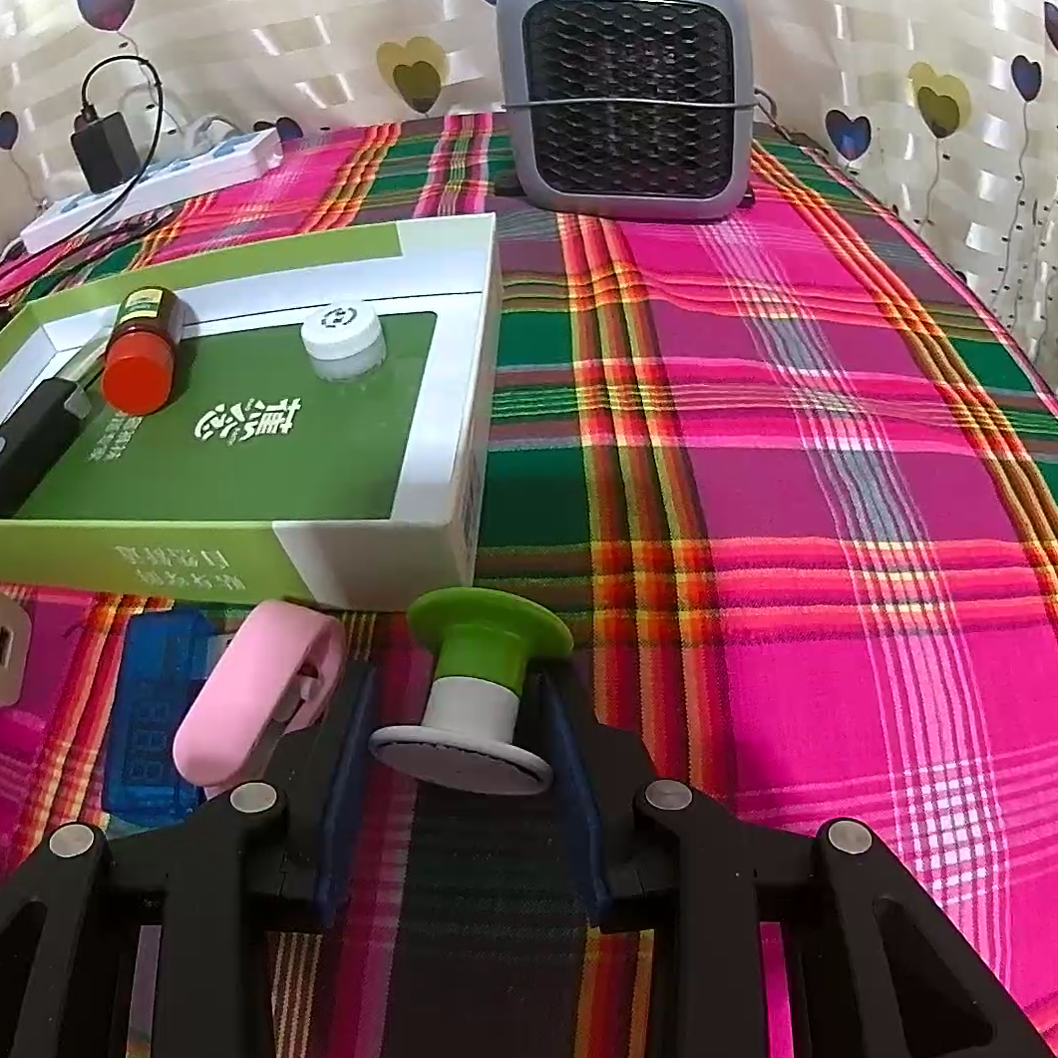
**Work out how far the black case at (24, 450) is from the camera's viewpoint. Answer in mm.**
About 189 mm.

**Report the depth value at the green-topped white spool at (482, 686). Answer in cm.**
About 10.7 cm.

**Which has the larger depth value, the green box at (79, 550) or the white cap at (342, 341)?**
The white cap.

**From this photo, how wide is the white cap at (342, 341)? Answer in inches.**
About 1.0 in.

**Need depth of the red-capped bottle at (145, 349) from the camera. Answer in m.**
About 0.198 m.

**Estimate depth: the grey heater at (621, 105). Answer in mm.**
About 216 mm.

